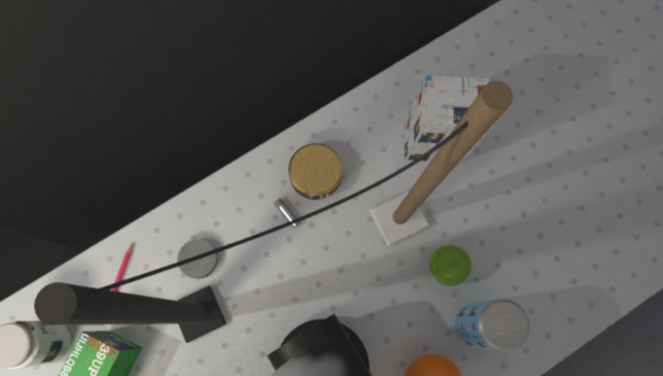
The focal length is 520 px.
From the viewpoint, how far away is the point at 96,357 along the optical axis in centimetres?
66.4

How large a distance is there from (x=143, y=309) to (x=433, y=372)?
403 mm

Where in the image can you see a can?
(315, 171)

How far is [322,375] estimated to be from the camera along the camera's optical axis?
49.2 cm

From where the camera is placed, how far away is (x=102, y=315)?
388mm

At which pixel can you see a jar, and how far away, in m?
[27,344], 0.642 m

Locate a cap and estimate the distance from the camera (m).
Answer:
(199, 266), 0.771 m

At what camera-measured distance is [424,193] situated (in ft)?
1.999

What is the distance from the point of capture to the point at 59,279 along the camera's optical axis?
2.548ft

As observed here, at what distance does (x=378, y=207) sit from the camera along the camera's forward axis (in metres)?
0.805

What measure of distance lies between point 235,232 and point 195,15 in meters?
0.444

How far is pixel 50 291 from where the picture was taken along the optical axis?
0.343 metres

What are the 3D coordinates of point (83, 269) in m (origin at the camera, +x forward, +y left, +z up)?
(0.782, 0.383, -0.126)

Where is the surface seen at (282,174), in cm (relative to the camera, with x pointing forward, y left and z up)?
(83.0, 7.9, 2.1)

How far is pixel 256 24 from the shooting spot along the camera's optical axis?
3.692 ft

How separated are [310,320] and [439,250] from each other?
8.46 inches

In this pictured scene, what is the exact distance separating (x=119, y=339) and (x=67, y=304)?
438 mm
